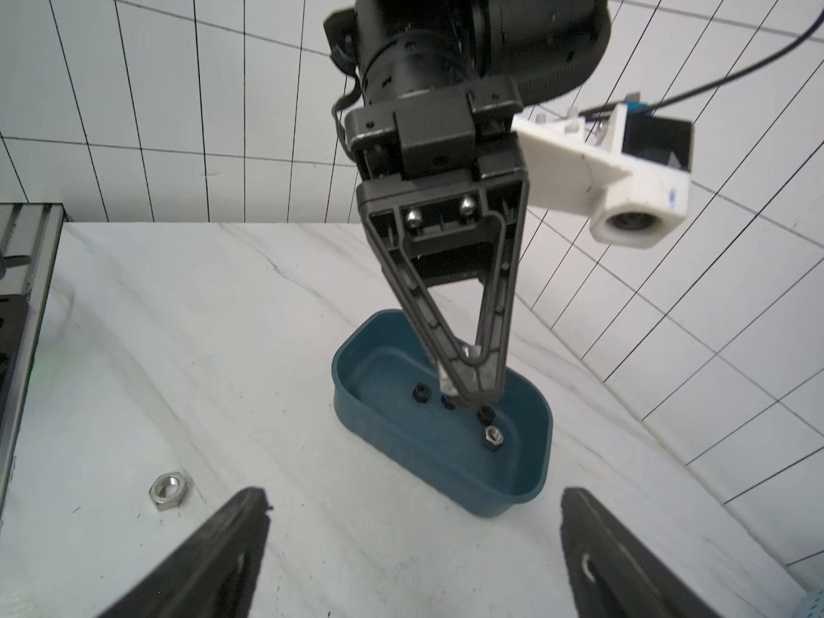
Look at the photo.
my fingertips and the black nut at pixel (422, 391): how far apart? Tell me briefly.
About 36.3 centimeters.

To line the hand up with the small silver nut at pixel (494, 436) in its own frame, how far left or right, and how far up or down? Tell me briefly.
It's 9.8 centimeters to the right and 23.9 centimeters down.

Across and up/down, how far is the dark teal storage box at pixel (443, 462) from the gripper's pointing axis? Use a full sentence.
It's 2.6 centimeters to the right and 17.9 centimeters down in the gripper's frame.

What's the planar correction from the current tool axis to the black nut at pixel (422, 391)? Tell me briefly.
Shift 0.8 centimeters to the right and 20.5 centimeters down.

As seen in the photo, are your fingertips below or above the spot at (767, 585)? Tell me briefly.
In the photo, the fingertips are above the spot at (767, 585).

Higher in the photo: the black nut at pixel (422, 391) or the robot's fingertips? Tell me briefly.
In the photo, the black nut at pixel (422, 391) appears higher than the robot's fingertips.

